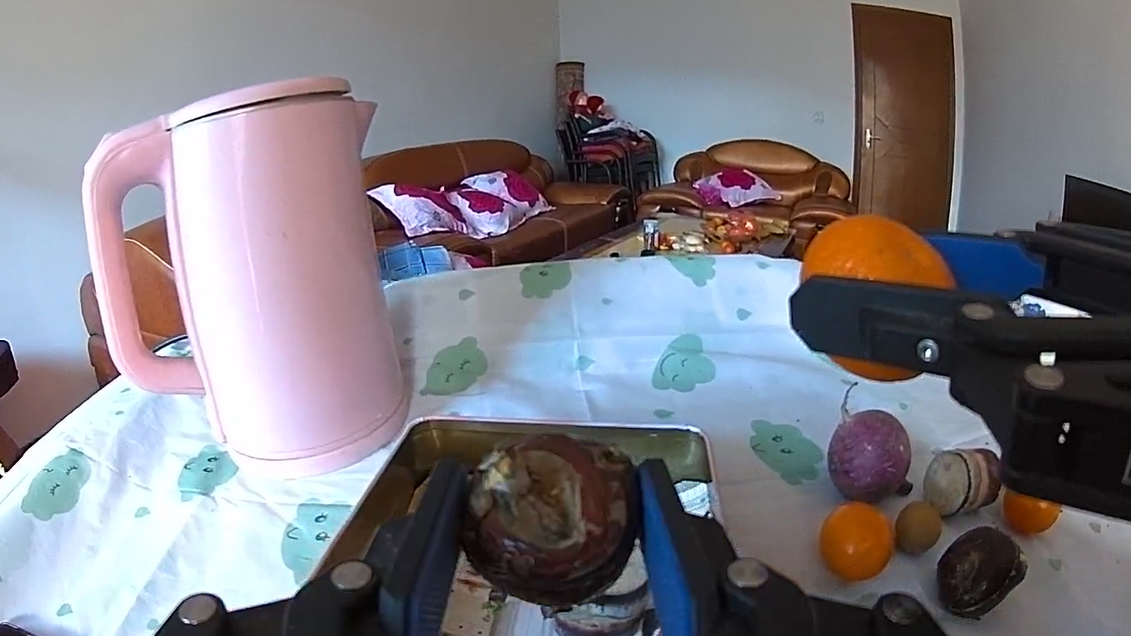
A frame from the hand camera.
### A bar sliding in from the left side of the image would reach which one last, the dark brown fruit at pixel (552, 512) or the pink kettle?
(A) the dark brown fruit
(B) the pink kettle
(A)

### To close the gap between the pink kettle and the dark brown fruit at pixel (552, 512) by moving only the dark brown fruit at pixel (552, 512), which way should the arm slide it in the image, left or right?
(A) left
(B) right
(A)

